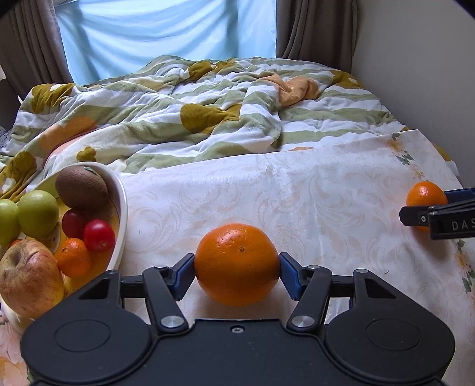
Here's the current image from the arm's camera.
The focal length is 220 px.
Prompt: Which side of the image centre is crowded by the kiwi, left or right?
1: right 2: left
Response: 2

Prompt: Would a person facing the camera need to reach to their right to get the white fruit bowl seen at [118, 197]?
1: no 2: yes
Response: 2

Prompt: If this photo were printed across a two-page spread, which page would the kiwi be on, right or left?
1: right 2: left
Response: 2

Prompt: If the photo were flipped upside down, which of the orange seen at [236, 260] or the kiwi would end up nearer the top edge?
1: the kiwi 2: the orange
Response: 2

